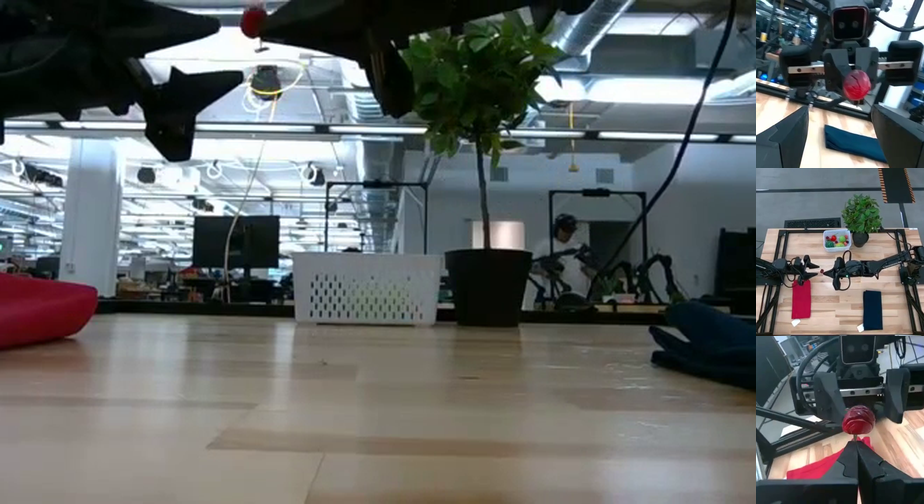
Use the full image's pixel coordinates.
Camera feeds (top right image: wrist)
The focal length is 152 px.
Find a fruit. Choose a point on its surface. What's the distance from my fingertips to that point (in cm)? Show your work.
Where the fingertips would meet: at (839, 111), depth ≈ 11.0 cm
Fruit: at (857, 85), depth ≈ 12.9 cm
Forward = object depth - fingertip depth = 12.9 - 11.0 = 1.9 cm
Right of the fingertips ≈ 1.7 cm
Down from the fingertips ≈ -1.9 cm
Distance = √(forward² + right² + down²) = √(1.9² + 1.7² + (-1.9)²) = 3.2 cm
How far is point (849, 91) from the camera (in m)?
0.13
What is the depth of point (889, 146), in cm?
8.2
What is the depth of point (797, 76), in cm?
21.9
